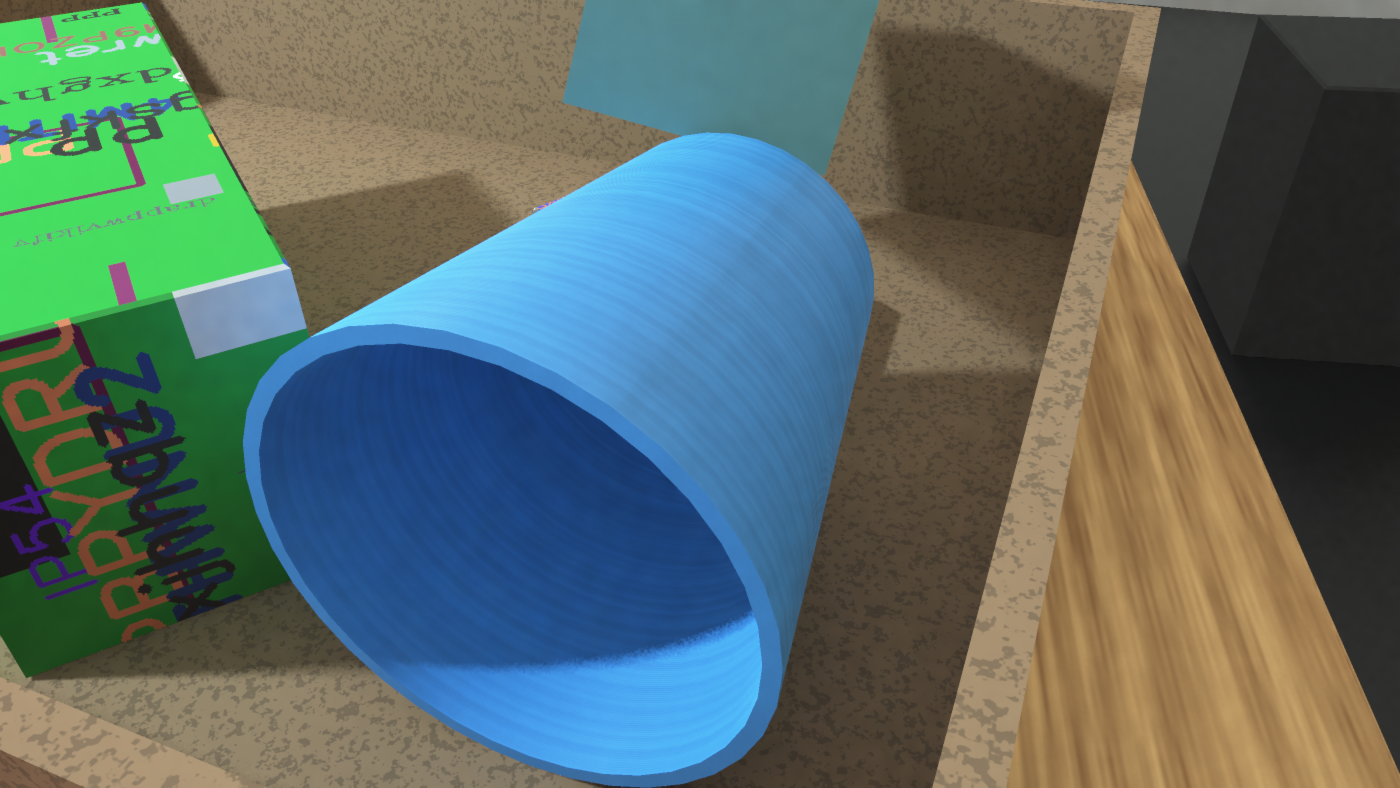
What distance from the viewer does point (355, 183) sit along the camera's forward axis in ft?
1.25

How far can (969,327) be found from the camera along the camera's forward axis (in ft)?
0.99

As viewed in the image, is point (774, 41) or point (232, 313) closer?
point (232, 313)

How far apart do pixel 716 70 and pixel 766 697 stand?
0.13 metres

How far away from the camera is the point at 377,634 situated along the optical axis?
19.1 centimetres

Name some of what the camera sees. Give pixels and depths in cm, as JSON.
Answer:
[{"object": "cup", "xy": [545, 506], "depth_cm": 22.0}]

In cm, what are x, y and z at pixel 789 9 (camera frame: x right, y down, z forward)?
(1.8, -7.8, 21.5)

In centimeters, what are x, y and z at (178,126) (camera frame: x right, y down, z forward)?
(-11.7, -6.0, 23.9)

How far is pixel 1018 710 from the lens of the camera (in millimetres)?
111

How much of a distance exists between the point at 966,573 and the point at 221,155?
181 mm

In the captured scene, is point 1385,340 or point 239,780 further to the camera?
point 1385,340

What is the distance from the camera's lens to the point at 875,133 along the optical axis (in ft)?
1.14

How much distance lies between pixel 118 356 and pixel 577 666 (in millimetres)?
97

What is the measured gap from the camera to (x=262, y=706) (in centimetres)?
20.0

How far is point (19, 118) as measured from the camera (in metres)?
0.24

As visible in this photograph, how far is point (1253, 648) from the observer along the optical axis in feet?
0.70

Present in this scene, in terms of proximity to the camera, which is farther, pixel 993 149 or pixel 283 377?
pixel 993 149

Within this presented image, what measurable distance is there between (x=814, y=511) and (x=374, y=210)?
249mm
